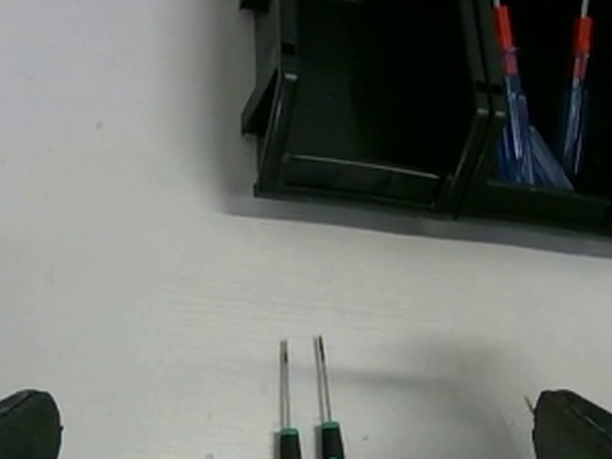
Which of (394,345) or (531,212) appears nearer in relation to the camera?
(394,345)

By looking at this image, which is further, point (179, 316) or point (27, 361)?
point (179, 316)

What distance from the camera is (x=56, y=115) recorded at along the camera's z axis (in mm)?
434

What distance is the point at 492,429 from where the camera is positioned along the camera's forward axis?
44.4 cm

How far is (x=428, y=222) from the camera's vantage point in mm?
489

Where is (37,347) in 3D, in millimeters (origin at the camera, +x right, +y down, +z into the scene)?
(-127, 56, 379)

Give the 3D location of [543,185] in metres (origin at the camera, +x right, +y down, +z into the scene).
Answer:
(0.152, -0.028, 0.515)

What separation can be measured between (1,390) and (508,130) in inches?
12.98

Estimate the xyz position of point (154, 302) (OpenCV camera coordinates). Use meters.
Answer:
(-0.077, 0.037, 0.408)

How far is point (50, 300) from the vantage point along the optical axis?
1.281 feet

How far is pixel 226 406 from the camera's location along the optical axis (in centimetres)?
39.7

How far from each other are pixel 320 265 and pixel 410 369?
0.08 m

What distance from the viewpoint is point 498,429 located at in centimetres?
44.5

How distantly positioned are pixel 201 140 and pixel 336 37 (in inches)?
4.83

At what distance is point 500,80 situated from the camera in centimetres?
44.7

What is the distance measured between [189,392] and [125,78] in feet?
0.59

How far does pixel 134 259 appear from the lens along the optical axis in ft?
1.36

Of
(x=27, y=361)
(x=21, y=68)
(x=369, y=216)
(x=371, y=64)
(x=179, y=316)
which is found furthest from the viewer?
(x=371, y=64)

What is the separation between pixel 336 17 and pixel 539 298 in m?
0.22

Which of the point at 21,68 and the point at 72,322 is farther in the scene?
the point at 21,68

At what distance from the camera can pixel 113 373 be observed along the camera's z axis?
0.39 m

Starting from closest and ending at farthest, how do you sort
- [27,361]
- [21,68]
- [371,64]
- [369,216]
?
[27,361]
[21,68]
[369,216]
[371,64]

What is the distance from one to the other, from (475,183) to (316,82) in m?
0.12
